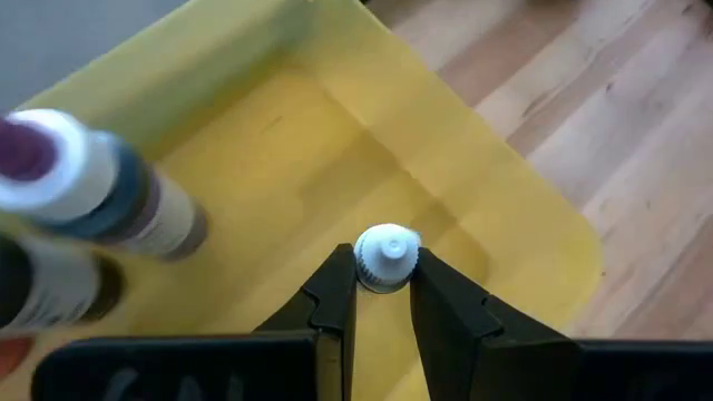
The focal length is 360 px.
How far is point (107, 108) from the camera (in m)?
0.155
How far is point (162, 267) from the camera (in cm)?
17.7
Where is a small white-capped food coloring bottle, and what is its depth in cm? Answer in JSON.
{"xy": [387, 256], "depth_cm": 9.3}
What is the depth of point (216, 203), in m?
0.189
